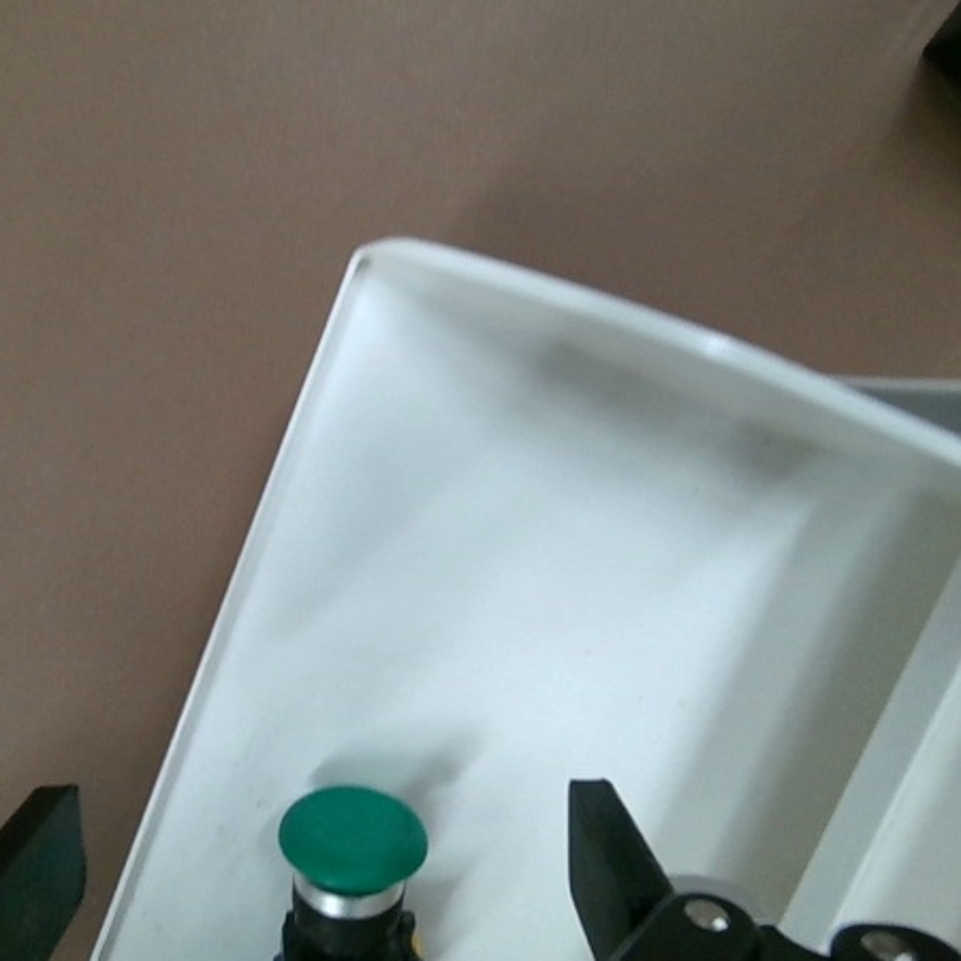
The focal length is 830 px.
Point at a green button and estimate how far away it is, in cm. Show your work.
Pixel: (353, 838)
Opposite edges: (280, 841), (426, 841)
Size in the image = 426 - 280 = 146 px
Real size ≈ 3.7 cm
Depth = focal length · real size / size in the image = 830 · 3.7 / 146 = 21.0 cm
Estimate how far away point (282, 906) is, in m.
0.235
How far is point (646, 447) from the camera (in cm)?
22.4
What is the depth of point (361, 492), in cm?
21.5
